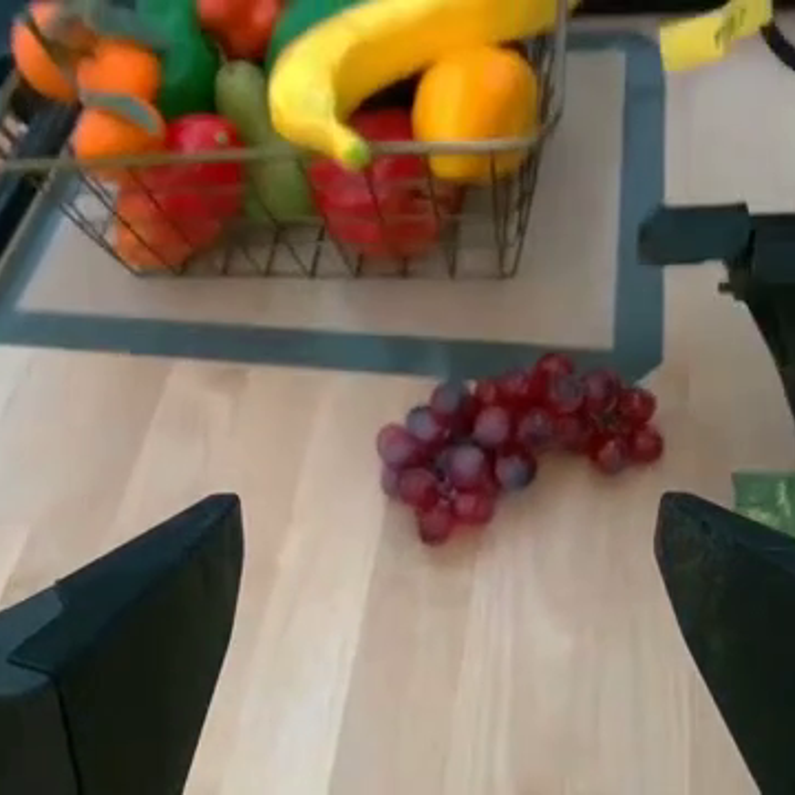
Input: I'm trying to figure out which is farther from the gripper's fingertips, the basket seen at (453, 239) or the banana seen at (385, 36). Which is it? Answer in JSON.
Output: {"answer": "basket"}
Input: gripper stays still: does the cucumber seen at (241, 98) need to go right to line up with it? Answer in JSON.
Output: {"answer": true}
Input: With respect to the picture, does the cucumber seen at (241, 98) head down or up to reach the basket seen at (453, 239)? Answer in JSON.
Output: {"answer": "down"}
